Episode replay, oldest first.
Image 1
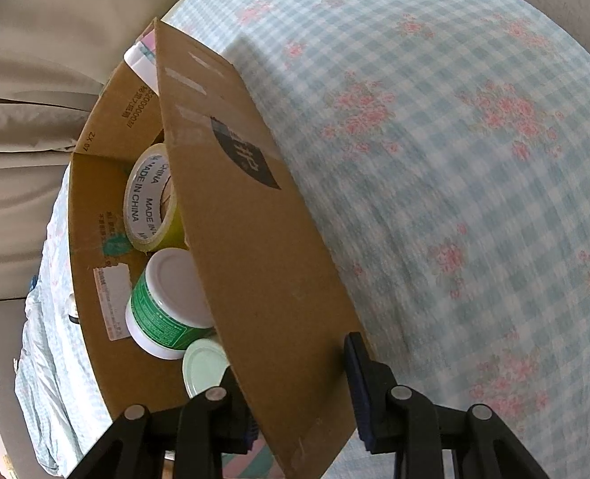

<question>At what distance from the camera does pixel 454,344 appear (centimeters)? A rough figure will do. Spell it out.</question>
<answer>twenty centimetres</answer>
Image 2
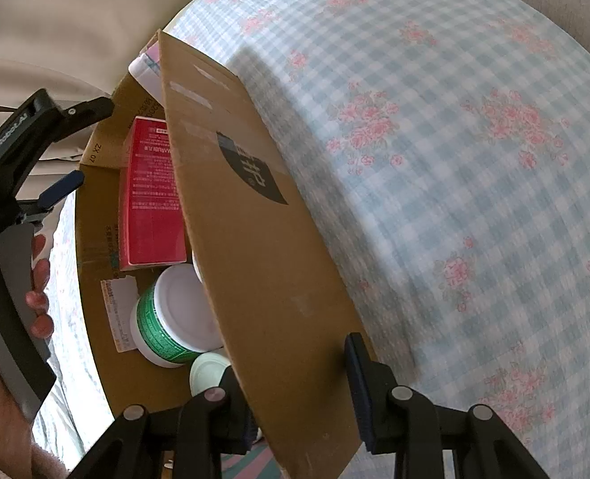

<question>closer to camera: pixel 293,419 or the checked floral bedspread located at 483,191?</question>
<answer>pixel 293,419</answer>
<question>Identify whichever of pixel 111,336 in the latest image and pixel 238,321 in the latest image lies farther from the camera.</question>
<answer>pixel 111,336 in the latest image</answer>
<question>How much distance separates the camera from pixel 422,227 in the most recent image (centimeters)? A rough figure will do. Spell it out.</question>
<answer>twenty-two centimetres</answer>
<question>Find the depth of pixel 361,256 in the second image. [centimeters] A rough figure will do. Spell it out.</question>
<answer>twenty-five centimetres</answer>
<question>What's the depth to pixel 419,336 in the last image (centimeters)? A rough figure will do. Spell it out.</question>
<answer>twenty-one centimetres</answer>
